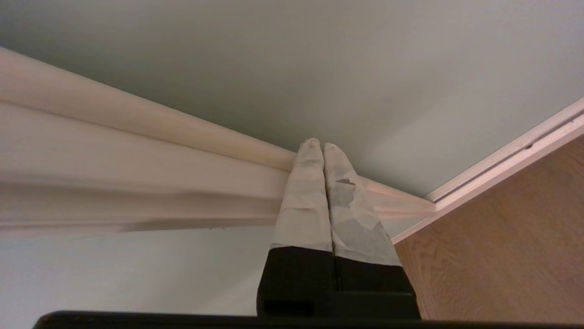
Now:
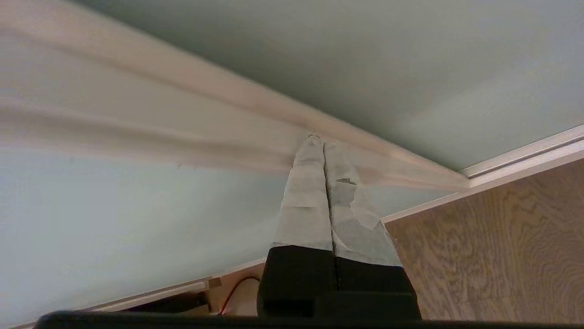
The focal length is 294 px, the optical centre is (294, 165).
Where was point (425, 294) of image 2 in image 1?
out of view
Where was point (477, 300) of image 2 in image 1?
out of view
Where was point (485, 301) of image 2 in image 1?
out of view
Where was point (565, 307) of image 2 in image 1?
out of view
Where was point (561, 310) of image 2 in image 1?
out of view
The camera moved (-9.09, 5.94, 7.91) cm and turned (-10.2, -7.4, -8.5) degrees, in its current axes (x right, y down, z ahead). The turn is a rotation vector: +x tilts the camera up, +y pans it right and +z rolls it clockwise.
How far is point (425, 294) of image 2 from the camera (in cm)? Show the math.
Match in image 1: out of view, so can't triangulate
Depth ≈ 75.4 cm
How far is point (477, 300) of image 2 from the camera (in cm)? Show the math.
Match in image 1: out of view, so can't triangulate
Depth ≈ 69.2 cm
